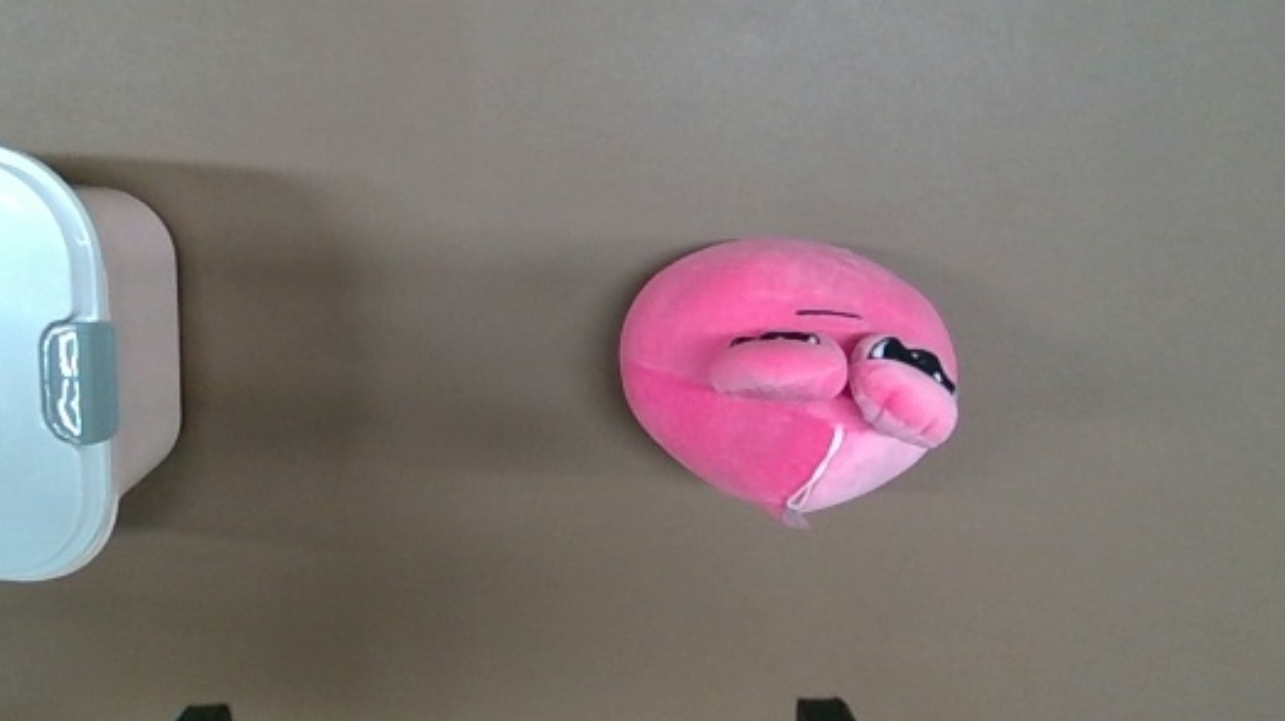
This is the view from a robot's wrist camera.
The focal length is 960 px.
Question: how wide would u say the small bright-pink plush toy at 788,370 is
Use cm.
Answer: roughly 16.6 cm

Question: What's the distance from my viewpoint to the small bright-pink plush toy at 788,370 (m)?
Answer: roughly 0.423 m

